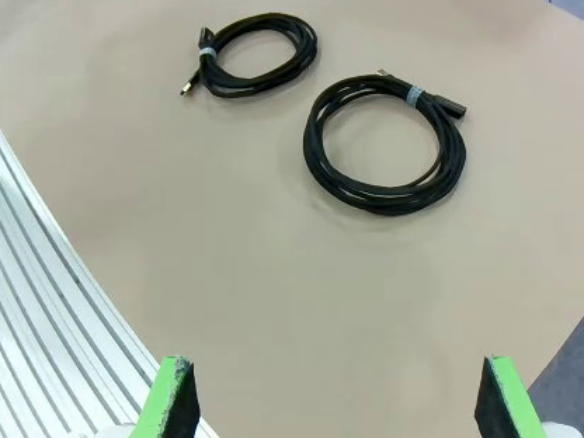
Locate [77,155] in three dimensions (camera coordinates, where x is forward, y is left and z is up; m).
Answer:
(0.540, 0.244, 0.074)

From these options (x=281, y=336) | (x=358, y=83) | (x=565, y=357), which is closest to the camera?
(x=281, y=336)

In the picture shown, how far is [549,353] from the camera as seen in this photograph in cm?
34.2

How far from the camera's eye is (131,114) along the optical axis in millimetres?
555

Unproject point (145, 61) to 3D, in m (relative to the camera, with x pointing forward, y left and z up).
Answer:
(0.601, 0.186, 0.199)

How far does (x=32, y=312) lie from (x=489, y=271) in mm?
572

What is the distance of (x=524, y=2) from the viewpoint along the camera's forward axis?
0.543 m

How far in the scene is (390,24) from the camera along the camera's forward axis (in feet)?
1.817

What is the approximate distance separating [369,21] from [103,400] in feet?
1.782

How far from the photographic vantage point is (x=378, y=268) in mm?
405

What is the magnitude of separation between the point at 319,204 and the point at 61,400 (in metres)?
0.401

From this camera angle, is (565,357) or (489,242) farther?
(565,357)

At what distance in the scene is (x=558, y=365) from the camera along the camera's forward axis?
112.6cm

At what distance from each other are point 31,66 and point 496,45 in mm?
632

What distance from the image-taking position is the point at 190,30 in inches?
24.31

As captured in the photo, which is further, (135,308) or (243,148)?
(243,148)

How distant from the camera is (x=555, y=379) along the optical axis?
1.109 meters

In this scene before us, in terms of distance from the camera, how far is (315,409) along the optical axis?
356 mm

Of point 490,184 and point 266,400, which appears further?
point 490,184

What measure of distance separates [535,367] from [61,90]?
2.061 ft

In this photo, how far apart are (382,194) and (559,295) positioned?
6.66 inches

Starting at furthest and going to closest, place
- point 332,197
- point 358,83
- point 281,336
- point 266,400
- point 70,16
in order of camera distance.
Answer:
point 70,16 > point 358,83 > point 332,197 > point 281,336 > point 266,400

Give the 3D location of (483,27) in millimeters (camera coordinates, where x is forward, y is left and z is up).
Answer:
(529, -218, 224)
